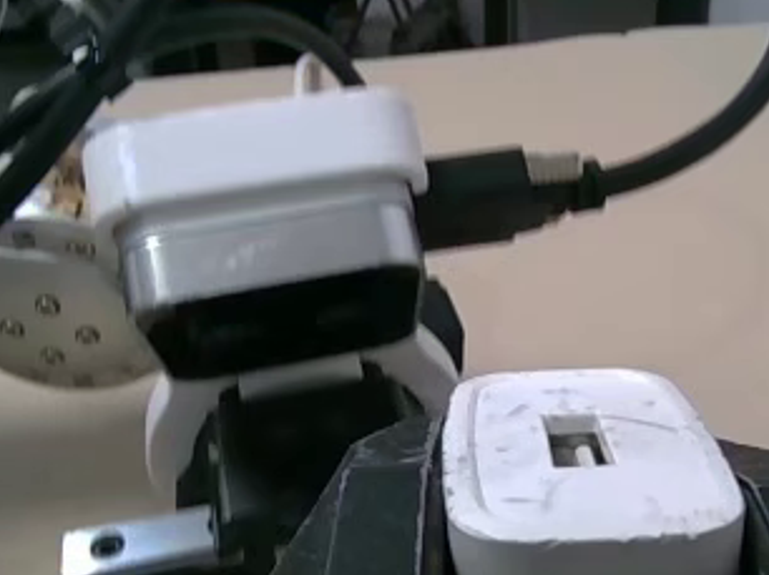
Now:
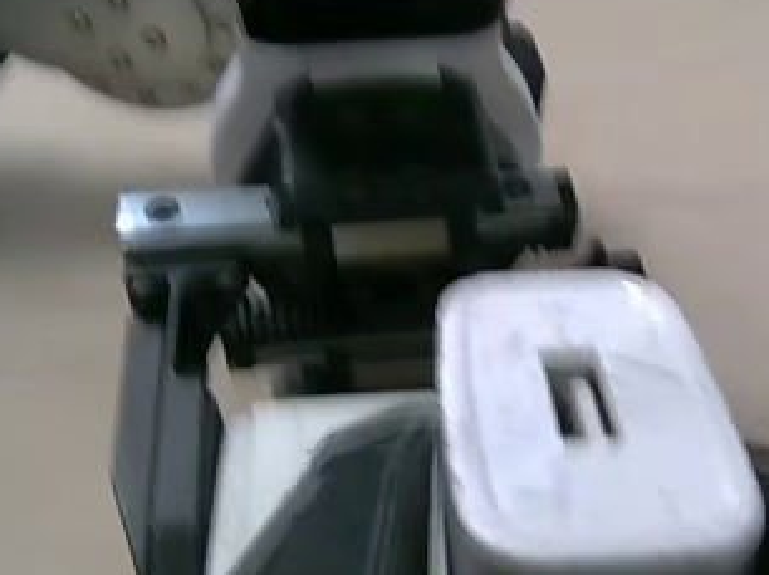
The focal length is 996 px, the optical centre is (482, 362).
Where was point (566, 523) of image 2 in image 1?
moved
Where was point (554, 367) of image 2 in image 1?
moved
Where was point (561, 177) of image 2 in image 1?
hidden
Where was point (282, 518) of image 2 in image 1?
on the gripper
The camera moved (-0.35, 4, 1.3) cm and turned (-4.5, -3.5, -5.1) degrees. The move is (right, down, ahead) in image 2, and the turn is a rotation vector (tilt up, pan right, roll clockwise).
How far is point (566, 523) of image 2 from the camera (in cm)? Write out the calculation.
In image 1: it moved, so can't triangulate
Depth ~ 7.2 cm
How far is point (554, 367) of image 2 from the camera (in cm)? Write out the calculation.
In image 1: it moved, so can't triangulate
Depth ~ 8.8 cm
